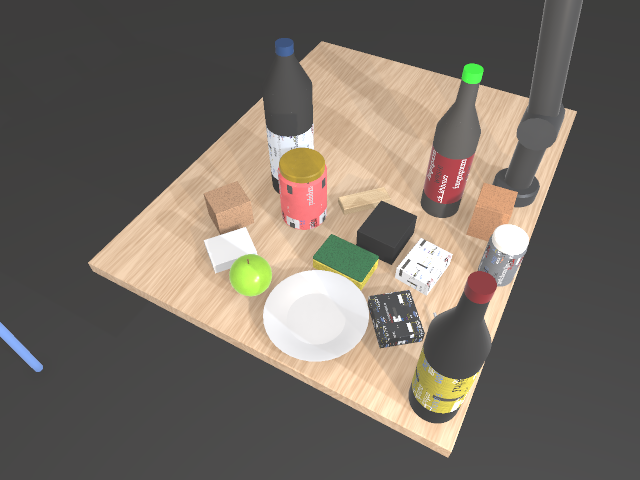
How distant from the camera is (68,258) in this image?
81.31 inches

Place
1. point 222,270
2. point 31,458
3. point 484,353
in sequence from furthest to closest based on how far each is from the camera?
point 31,458 → point 222,270 → point 484,353

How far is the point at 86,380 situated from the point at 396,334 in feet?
4.450

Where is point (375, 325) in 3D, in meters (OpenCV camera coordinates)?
(0.090, 0.138, 0.811)

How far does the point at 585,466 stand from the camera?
5.028 feet

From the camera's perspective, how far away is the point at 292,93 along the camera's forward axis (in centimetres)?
84.1

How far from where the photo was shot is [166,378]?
1.726m

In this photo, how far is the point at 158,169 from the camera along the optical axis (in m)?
2.407

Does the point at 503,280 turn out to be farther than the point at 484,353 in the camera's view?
Yes

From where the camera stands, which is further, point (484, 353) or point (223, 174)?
point (223, 174)

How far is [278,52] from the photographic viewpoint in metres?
0.812

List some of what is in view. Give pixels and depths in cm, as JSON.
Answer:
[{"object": "plate", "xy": [316, 315], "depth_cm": 83.9}, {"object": "block", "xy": [363, 200], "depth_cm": 99.0}]

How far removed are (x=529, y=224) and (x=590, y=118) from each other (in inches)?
80.28

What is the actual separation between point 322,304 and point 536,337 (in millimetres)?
1262

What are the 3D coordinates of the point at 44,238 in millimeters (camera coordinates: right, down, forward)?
(-1173, -6, 2135)

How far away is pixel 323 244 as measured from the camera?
902 millimetres

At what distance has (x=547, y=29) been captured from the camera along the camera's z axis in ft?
2.485

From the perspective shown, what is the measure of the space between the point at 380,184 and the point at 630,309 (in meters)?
1.392
